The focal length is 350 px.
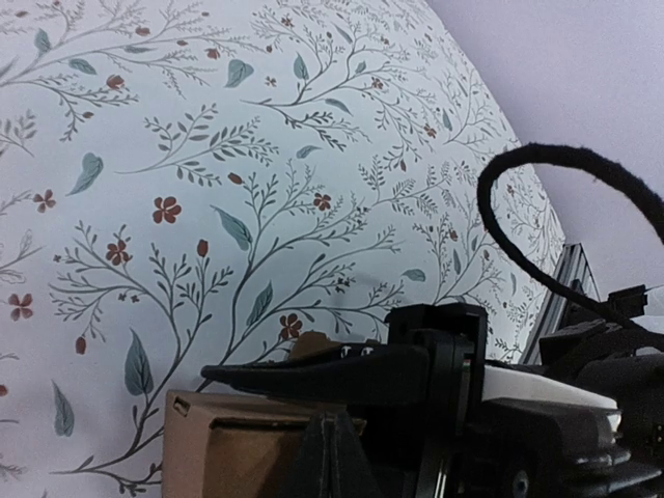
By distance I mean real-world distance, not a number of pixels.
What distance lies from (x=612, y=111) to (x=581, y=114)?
0.058 metres

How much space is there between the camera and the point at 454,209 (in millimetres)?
330

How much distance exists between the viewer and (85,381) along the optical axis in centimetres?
13.0

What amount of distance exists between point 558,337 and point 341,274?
0.503ft

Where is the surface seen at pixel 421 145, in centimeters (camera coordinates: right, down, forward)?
(9.1, -9.6, 33.1)

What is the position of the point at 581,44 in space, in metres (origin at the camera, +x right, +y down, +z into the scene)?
(0.410, -0.324, 0.411)

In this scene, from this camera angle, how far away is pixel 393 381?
0.111 m

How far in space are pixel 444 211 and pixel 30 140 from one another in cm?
32.6

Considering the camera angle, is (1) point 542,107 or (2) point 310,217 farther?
(1) point 542,107

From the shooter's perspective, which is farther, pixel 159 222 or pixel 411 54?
pixel 411 54

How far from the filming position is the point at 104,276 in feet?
0.493

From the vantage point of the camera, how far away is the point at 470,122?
0.419 m

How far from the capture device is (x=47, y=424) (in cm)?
11.2

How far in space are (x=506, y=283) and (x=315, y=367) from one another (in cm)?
30.9

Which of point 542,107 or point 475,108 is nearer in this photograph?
point 475,108

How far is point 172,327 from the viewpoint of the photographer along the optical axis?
0.535ft

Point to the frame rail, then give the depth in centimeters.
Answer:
(576, 274), 51.3 centimeters

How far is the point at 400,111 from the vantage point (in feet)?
1.084
